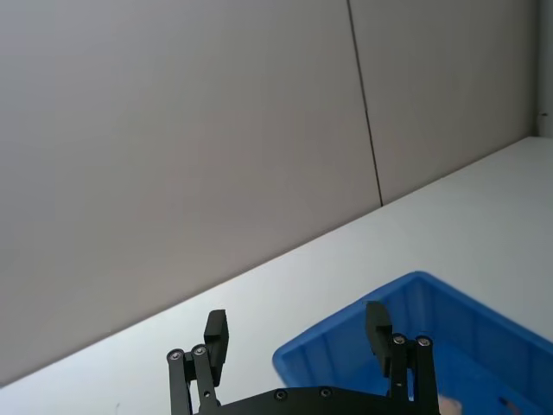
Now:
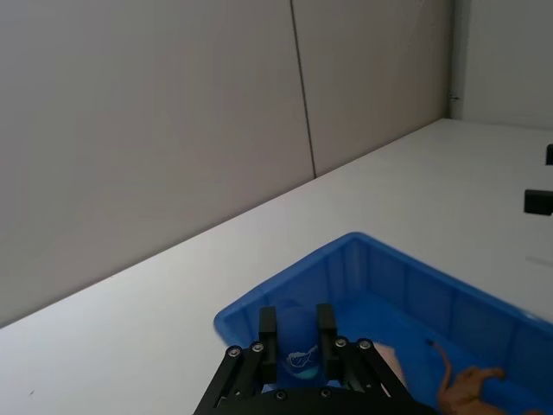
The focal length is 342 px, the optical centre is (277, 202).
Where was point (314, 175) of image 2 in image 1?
[381, 203]
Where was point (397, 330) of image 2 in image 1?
[467, 382]
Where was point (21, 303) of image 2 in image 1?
[111, 321]
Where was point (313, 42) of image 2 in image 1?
[376, 73]
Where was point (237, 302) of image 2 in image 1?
[294, 339]
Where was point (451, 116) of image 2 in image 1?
[539, 134]
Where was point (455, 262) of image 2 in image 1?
[540, 307]
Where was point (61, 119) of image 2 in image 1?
[146, 162]
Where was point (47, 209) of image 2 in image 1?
[133, 240]
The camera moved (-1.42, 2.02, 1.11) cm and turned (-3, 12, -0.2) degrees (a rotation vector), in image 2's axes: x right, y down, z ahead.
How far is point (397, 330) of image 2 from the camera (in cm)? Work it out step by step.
Match in image 1: (467, 382)
Lens distortion: small
With the camera's turn undone = (467, 382) rotated by (3, -12, 0.2) degrees = (378, 346)
Shift in x = 378 - 397 = -19 px
Pixels from centre = 378 - 277 = 101 px
Depth = (focal length * move right - pixels from centre * move ahead) / shift = (342 * (-1.42) - 101 * 1.11) / (-19) = (-485.64 - 112.11) / (-19) = -597.75 / (-19) = 31.5 cm
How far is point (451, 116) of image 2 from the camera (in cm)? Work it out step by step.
Match in image 1: (539, 134)
Lens distortion: small
With the camera's turn undone = (539, 134) rotated by (3, -12, 0.2) degrees = (442, 125)
Shift in x = 442 - 451 = -9 px, too small to triangulate
Depth by eye: about 82.6 cm
